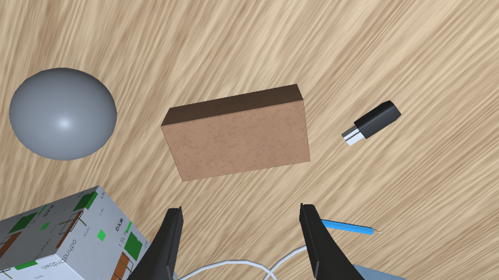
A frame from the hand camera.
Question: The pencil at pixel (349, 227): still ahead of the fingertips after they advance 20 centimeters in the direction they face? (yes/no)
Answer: no

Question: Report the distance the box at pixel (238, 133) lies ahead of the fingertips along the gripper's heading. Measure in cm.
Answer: about 9.4 centimeters

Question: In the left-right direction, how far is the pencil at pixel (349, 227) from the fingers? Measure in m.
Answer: right 0.125 meters

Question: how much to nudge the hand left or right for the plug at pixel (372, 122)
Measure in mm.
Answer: right 116 millimeters

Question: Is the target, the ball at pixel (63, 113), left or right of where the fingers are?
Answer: left

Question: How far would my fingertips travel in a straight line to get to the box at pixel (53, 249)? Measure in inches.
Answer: about 7.5 inches

